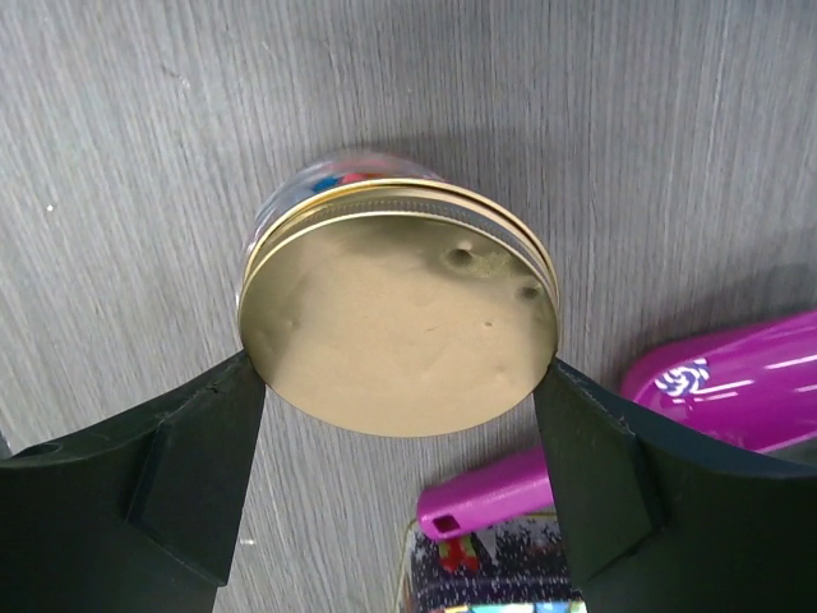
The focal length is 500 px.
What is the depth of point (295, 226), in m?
0.11
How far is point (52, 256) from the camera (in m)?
0.20
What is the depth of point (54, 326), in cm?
21.5
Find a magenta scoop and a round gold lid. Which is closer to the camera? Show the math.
Magenta scoop: at (742, 383), depth ≈ 23.6 cm
Round gold lid: at (398, 307), depth ≈ 12.0 cm
Depths: 12.0 < 23.6
Closer: round gold lid
